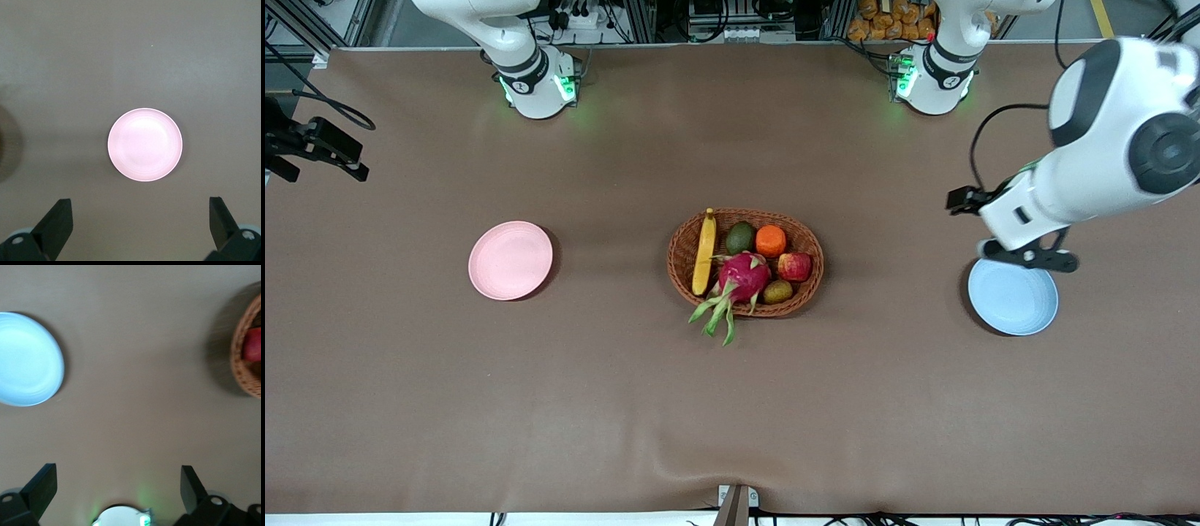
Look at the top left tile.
- the pink plate near (144, 144) span across: 20.0 cm
- the pink plate near (144, 144) distance from lens: 63.4 cm
